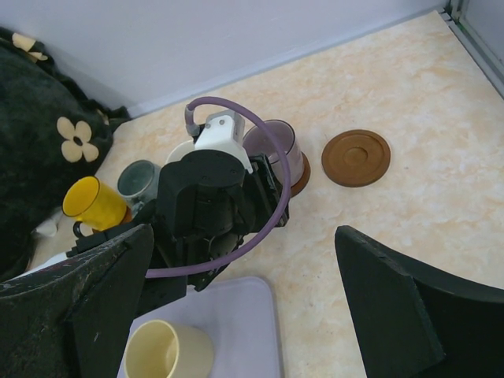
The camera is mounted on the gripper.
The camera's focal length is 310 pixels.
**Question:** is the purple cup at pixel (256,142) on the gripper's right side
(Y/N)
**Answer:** Y.

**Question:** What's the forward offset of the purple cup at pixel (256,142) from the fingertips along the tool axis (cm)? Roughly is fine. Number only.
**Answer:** 31

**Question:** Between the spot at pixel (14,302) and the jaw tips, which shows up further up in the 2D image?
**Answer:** The jaw tips.

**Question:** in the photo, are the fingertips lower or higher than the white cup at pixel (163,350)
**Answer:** Higher.

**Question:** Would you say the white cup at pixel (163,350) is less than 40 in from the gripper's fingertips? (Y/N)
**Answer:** Y.

